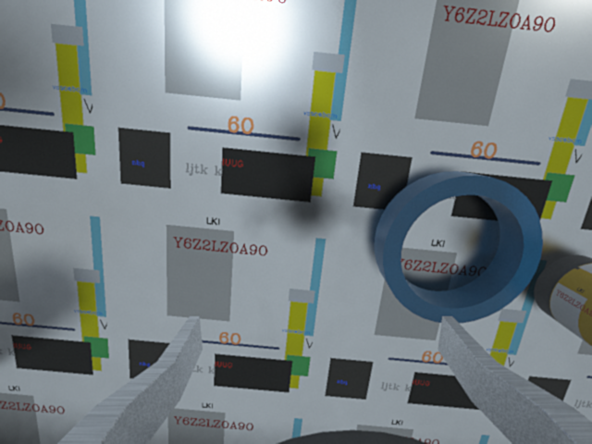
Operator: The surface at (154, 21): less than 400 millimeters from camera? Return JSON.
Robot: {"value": true}
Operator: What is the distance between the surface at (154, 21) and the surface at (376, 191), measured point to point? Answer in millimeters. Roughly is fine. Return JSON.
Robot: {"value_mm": 172}
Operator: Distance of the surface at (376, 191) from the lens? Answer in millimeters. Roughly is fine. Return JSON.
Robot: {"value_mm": 212}
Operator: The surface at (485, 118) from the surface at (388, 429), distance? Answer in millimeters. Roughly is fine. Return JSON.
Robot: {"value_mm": 252}
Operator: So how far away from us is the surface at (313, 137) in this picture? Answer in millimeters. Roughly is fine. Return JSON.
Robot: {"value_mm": 203}
